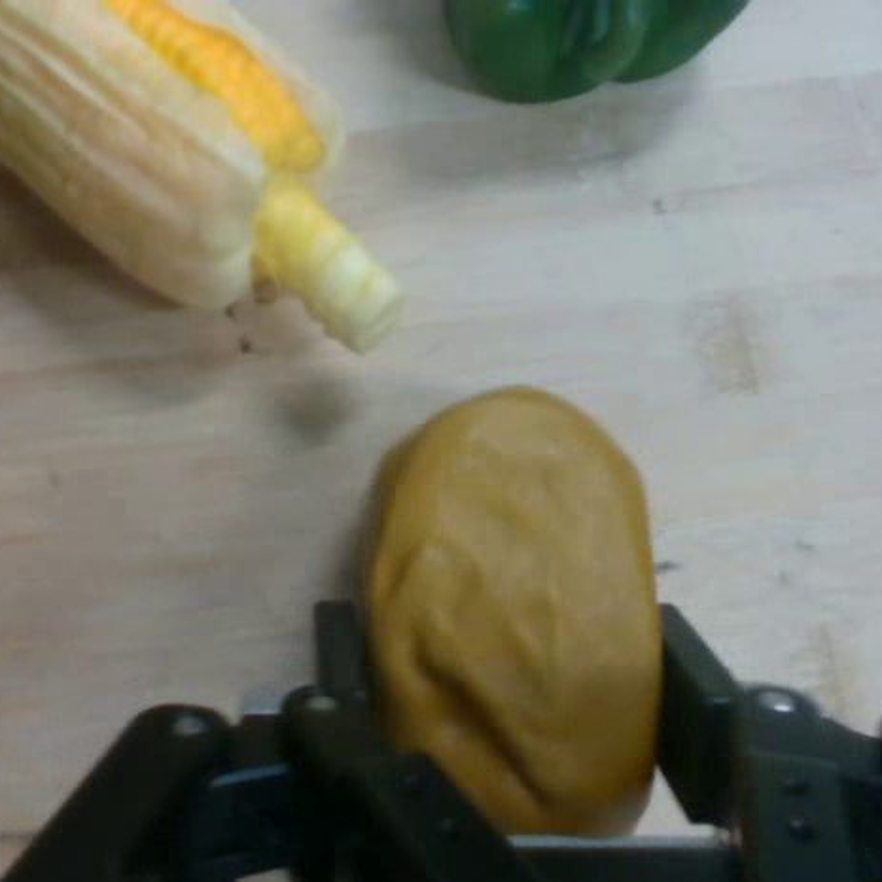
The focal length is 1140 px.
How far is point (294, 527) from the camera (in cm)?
23.5
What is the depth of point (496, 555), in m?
0.17
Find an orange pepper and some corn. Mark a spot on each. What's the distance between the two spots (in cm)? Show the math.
Orange pepper: pixel (515, 602), depth ≈ 16.6 cm
Corn: pixel (123, 133), depth ≈ 20.6 cm
Gap in the image plane ≈ 10.1 cm
Depth gap = 20.6 − 16.6 = 4.0 cm
Distance = √(gap in the image plane² + depth gap²) = √(10.1² + 4.0²) = 10.9 cm
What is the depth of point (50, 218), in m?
0.25
